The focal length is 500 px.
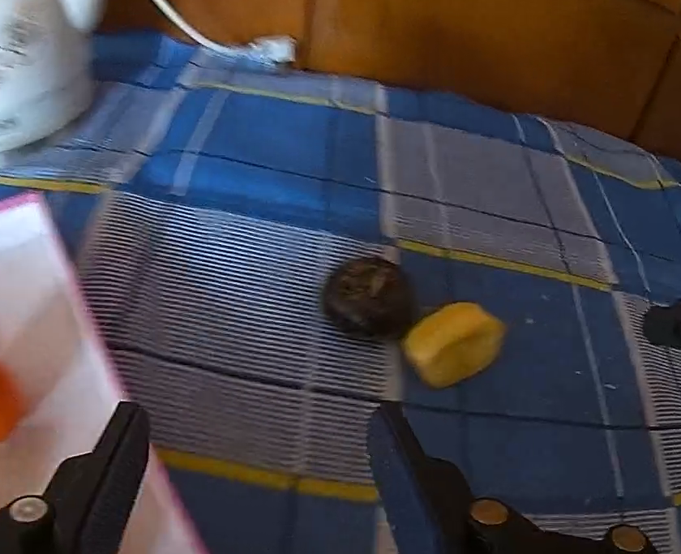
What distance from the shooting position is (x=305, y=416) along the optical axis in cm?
21.6

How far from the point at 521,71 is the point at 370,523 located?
44.4 cm

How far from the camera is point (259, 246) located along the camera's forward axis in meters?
0.278

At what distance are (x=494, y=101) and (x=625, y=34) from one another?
0.560 feet

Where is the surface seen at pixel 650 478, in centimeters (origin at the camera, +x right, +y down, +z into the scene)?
(18.1, 11.0, 22.6)

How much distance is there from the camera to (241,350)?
23.1cm

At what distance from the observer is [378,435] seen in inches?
4.34

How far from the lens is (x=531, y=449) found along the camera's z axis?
0.747ft

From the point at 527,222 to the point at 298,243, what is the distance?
0.174 metres

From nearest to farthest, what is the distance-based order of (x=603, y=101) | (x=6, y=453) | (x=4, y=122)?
(x=6, y=453)
(x=4, y=122)
(x=603, y=101)

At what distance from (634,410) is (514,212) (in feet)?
0.540

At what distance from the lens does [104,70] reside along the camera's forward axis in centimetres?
39.7

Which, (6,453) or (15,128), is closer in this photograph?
(6,453)

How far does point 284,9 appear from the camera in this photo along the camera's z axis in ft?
1.371

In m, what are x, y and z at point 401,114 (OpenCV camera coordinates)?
(0.055, -0.138, 0.410)

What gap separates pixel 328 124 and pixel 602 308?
0.802ft

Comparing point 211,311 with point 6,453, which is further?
point 211,311

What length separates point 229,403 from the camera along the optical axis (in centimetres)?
21.1

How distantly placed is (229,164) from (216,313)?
0.121 metres

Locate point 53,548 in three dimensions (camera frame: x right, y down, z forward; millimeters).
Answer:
(-44, 44, 61)

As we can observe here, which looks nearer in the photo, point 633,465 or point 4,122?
point 633,465

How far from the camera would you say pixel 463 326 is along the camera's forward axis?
23.7cm

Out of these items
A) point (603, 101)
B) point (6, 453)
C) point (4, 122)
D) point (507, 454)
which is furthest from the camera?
point (603, 101)
